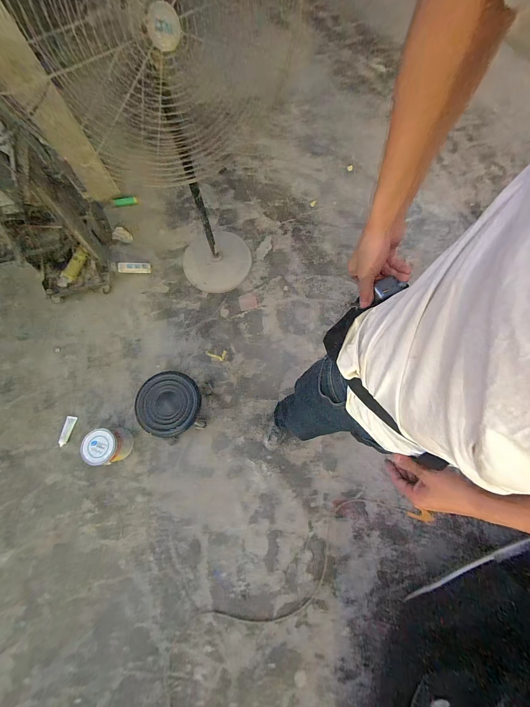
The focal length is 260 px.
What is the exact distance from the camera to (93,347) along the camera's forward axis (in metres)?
1.403

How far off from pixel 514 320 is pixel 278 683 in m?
1.613

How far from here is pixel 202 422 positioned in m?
1.267

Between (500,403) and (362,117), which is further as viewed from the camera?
(362,117)

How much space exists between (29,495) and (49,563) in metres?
0.309

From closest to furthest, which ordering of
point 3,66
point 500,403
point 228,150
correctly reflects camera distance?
1. point 500,403
2. point 3,66
3. point 228,150

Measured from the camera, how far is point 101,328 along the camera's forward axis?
1.436 meters

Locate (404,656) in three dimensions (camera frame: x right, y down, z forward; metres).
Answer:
(0.558, 1.213, 1.029)

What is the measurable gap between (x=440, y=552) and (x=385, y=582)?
10.69 inches

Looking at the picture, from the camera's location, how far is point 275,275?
1.516 m

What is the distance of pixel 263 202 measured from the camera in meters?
1.647

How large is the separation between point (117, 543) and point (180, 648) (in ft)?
1.617

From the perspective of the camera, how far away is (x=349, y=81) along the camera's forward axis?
6.054 ft

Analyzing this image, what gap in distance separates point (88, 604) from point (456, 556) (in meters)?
1.581

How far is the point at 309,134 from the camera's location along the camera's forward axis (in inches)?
69.85

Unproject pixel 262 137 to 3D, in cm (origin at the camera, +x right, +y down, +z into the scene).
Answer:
(-1.4, -147.4, 175.4)

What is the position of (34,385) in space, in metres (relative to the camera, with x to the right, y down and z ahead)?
(-1.195, 0.166, 1.332)

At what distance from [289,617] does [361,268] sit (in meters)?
1.457

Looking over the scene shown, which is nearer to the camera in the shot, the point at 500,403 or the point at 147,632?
the point at 500,403

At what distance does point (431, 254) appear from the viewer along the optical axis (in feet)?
4.847

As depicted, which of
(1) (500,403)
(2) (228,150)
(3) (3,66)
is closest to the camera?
(1) (500,403)

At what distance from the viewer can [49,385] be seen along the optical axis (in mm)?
1340

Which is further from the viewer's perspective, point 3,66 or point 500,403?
point 3,66
